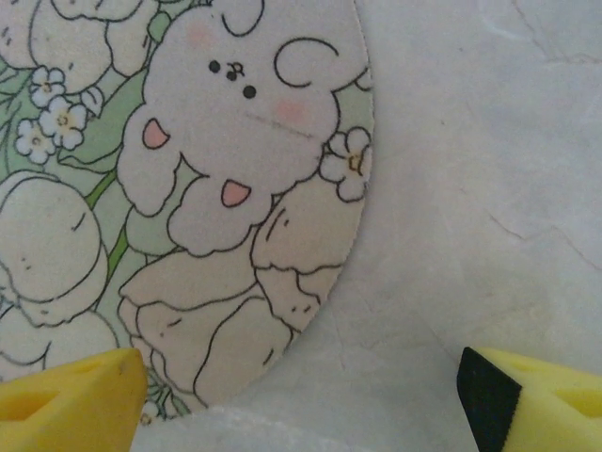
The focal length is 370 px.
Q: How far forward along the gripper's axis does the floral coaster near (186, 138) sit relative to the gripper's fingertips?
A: About 3.0 centimetres.
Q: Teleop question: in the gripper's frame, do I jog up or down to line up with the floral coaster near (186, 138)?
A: Up.
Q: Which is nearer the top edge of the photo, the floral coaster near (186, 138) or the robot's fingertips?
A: The floral coaster near (186, 138).
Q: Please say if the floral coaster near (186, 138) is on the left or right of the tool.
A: Left.
